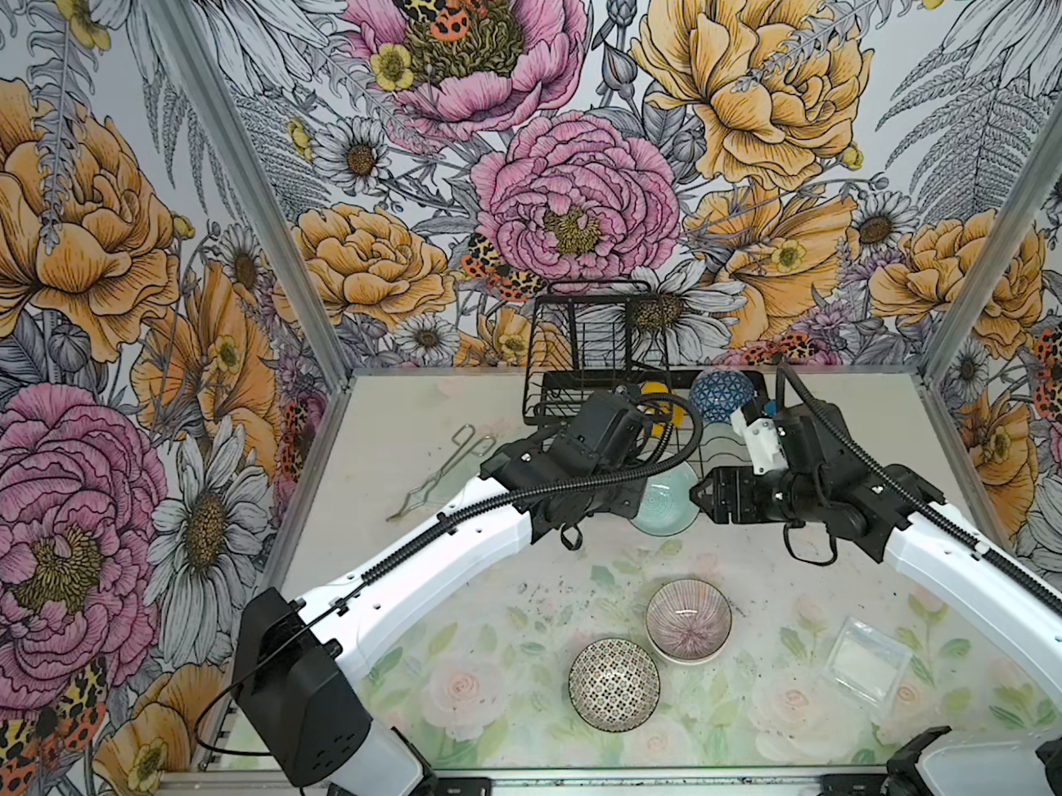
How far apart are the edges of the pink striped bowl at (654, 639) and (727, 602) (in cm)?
11.4
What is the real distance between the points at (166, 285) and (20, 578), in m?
0.379
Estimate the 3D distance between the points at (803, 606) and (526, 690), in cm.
42.2
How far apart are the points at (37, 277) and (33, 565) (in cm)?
28.3
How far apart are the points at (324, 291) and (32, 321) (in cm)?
54.3
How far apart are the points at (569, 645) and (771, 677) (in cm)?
28.6
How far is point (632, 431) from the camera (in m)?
0.605
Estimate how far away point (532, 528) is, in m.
0.533
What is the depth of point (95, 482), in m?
0.684
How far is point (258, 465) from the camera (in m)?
0.992
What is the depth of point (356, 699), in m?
0.442
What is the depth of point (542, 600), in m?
0.934
